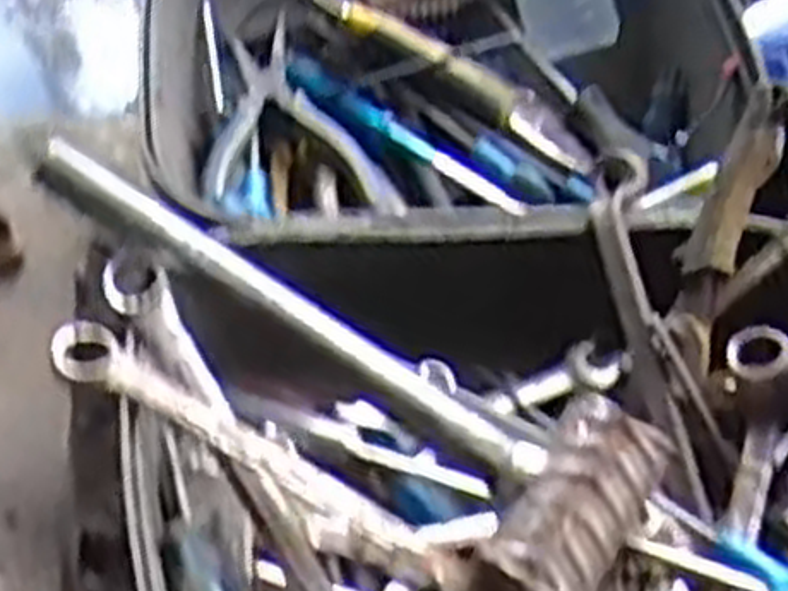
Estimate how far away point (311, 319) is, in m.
0.63
